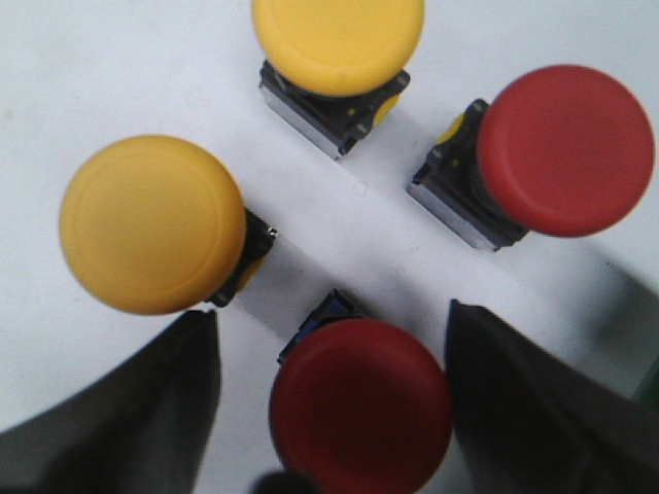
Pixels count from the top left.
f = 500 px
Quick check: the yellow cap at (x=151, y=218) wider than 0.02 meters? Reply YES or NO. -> YES.
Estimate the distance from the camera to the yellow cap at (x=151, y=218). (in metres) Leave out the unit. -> 0.106
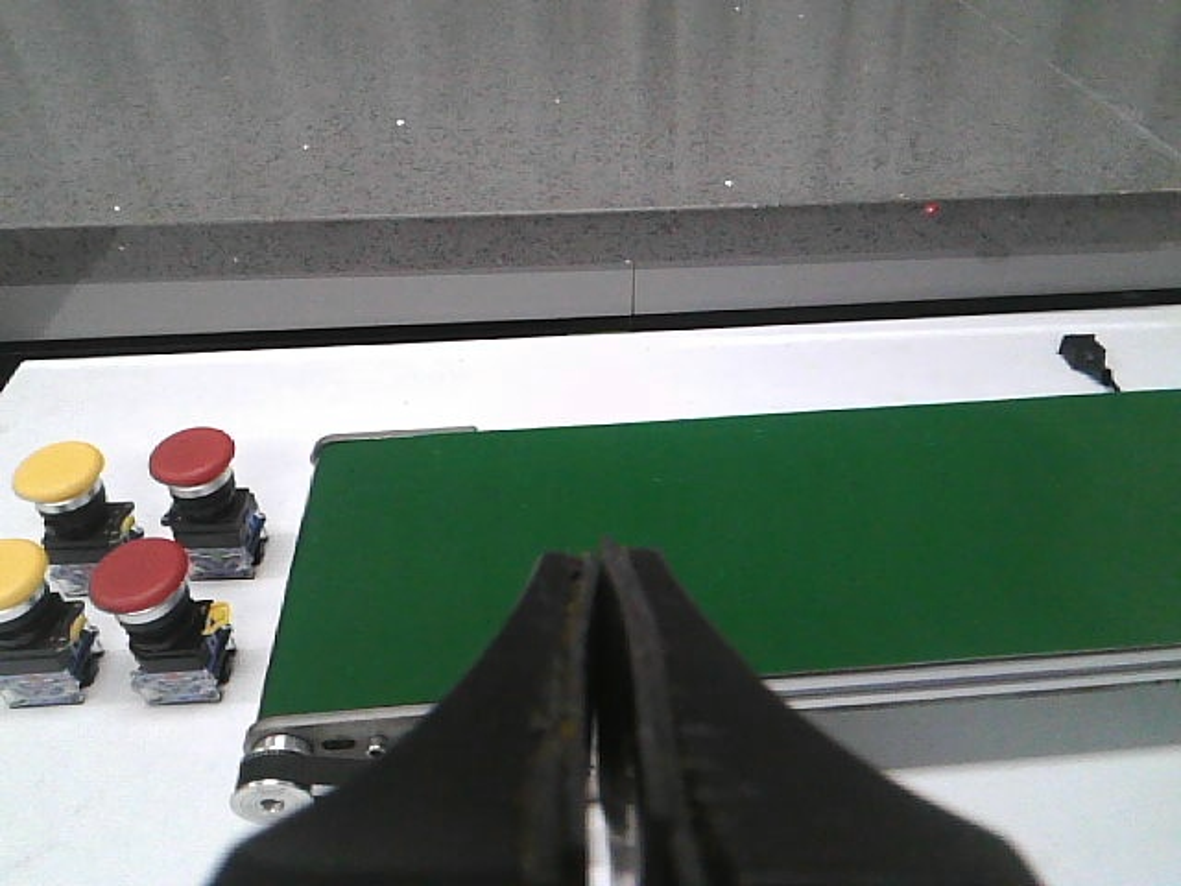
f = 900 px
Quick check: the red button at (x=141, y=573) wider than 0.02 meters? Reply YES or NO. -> YES.
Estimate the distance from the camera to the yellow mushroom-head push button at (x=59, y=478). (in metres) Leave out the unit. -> 0.411
